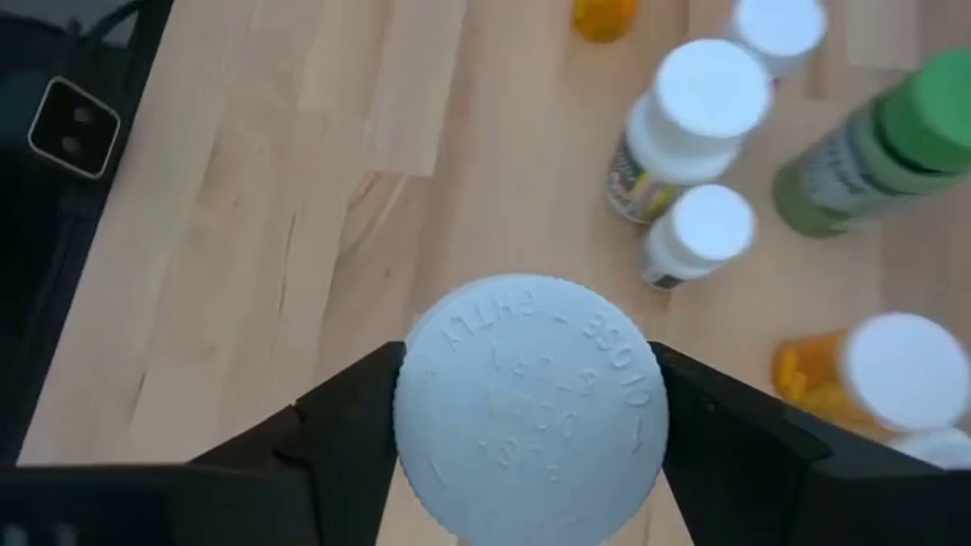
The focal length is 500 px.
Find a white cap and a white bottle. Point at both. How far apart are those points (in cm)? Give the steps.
White cap: at (905, 373), depth ≈ 18.6 cm
White bottle: at (703, 234), depth ≈ 20.1 cm
Difference in the image plane ≈ 8.9 cm
Depth difference = 20.1 - 18.6 = 1.5 cm
Distance = √(difference in the image plane² + depth difference²) = √(8.9² + 1.5²) = 9.0 cm
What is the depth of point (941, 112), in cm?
17.9
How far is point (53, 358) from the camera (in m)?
0.27
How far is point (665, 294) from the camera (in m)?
0.27
